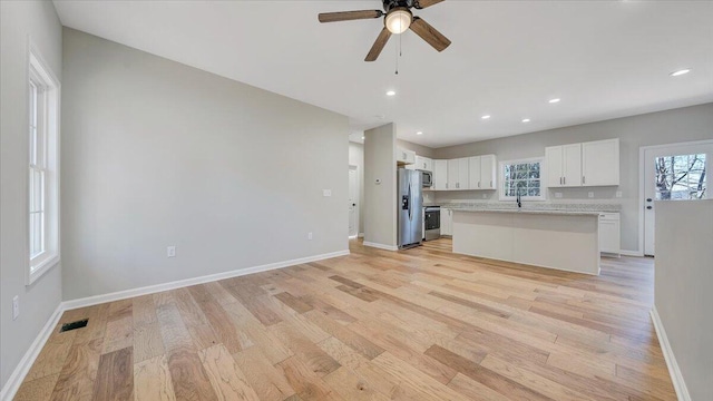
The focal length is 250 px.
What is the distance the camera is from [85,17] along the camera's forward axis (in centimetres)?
231

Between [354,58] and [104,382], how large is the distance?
3418mm

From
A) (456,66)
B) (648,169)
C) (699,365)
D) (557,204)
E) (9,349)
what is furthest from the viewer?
(557,204)

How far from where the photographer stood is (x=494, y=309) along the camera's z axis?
2.41 meters

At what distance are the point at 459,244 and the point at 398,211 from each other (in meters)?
1.36

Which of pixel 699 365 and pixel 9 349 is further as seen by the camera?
pixel 9 349

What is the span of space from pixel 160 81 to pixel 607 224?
25.1 feet

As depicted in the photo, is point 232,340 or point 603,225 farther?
point 603,225

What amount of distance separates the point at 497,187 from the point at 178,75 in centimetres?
696

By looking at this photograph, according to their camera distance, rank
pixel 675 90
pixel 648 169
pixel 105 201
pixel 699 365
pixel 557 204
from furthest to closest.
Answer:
pixel 557 204 → pixel 648 169 → pixel 675 90 → pixel 105 201 → pixel 699 365

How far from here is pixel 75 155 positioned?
2.46 m

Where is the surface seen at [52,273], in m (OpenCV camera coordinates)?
(-2.64, 0.63, 2.18)

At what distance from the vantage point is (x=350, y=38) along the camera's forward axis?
2545mm

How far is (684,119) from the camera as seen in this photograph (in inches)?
171

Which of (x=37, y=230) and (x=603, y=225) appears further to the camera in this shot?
(x=603, y=225)

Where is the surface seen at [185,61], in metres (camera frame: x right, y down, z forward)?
(-2.06, -1.67, 3.03)

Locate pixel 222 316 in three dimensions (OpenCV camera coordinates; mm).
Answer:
(-1217, 1055, 2273)

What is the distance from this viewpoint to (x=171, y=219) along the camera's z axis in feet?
9.73

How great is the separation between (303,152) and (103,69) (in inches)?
95.7

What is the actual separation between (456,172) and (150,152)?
22.0ft

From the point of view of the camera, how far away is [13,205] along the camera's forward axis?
1.52 meters

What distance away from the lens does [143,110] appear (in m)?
2.80

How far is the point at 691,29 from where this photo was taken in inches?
91.9
